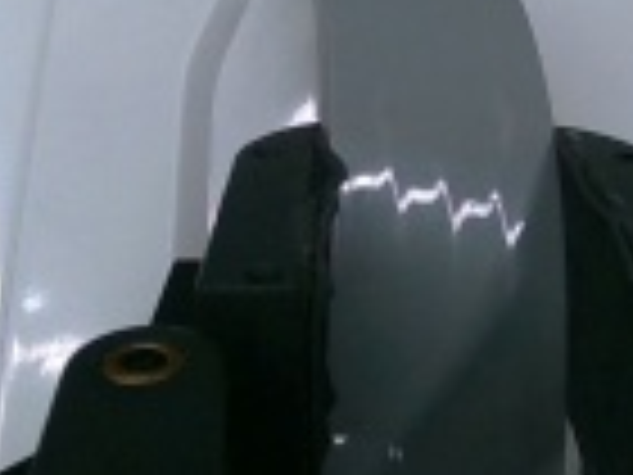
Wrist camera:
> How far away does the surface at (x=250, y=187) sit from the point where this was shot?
0.096 m.
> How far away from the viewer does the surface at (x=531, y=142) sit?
0.112 m.
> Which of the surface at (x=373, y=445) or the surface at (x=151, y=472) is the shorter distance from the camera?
The surface at (x=151, y=472).
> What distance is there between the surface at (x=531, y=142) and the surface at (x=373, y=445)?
0.040 m.
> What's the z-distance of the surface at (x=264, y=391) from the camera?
0.080 m.
